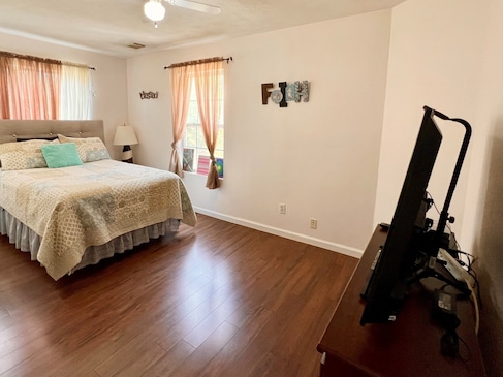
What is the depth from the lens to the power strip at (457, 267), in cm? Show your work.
Edge pixels: (438, 251), (473, 286)
Physical span across the line of sight ~ 20.7 cm
Span in pixels = sqrt((473 - 438)**2 + (286 - 251)**2) = 49 px
Focal length ~ 260 px
Depth = focal length * physical span / span in pixels = 260 * 20.7 / 49 = 109.8 cm
